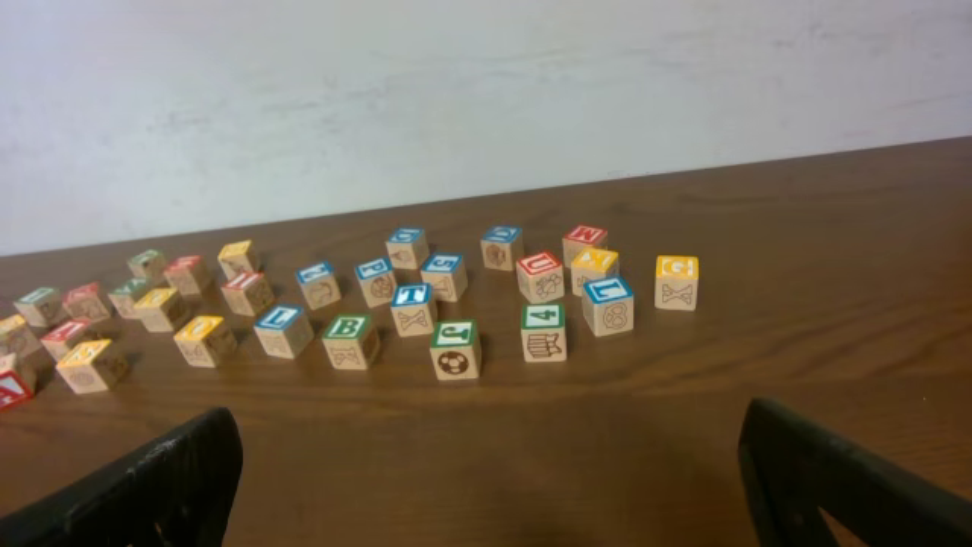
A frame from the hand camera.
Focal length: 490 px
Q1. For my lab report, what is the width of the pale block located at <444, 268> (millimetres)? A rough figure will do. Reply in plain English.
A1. 40 mm wide.

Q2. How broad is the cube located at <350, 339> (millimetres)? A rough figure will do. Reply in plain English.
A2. The cube located at <350, 339>: about 41 mm.

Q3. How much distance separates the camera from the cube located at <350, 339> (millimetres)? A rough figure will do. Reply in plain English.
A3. 358 mm from the camera.

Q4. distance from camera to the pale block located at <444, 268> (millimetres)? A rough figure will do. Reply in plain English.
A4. Its depth is about 421 mm.

